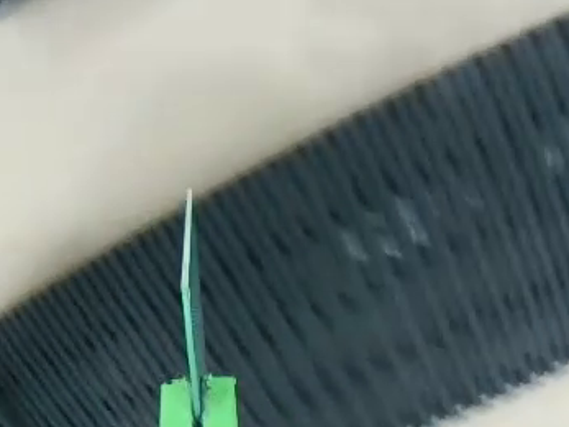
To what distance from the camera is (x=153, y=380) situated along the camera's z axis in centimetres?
32.6

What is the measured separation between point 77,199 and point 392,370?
200mm

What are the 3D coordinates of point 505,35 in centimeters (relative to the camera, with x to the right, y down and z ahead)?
(11.4, -9.2, 28.2)

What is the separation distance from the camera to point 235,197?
293 millimetres

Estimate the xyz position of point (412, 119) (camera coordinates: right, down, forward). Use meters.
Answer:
(0.061, -0.045, 0.275)

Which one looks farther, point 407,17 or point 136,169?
point 136,169

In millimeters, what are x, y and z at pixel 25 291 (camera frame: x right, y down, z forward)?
(-159, 46, 338)

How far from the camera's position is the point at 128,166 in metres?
0.312

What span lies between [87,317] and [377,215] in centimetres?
16.8

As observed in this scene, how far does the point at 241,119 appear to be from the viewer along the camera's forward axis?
0.302m

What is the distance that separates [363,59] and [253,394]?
0.627 feet

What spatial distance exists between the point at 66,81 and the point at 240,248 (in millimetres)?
130

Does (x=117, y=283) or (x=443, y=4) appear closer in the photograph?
(x=443, y=4)

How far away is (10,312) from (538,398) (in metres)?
0.328

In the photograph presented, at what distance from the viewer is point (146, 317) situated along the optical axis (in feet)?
1.032

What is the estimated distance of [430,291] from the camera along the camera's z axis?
0.988 feet

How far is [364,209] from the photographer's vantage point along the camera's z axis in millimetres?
291

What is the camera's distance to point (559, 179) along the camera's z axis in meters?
0.279

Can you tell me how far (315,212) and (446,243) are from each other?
69 millimetres

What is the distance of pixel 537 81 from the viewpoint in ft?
0.874
